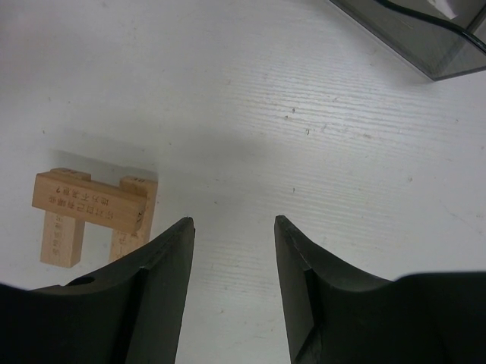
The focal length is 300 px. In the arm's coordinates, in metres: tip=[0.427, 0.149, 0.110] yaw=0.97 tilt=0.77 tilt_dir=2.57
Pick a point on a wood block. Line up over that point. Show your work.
Wood block: at (95, 202)
Where the gripper would land: (241, 198)
Offset right in the image ~ -0.099 m
Offset up in the image ~ 0.001 m
Image right, in the arm's axes = (cos(yaw), sin(yaw)) = (cos(0.97), sin(0.97)) = (0.565, 0.825)
Image up, in the arm's axes = (-sin(yaw), cos(yaw)) = (-0.825, 0.565)
Move = offset right * image right + offset up * image up = -0.099 * (0.565, 0.825) + 0.001 * (-0.825, 0.565) = (-0.057, -0.081) m
New position = tip + move = (0.427, 0.149) + (-0.057, -0.081) = (0.370, 0.068) m
Distance to move = sqrt((-0.057)**2 + (-0.081)**2) = 0.099 m
Already lined up (within 0.02 m)? 0.099 >= 0.02, so no
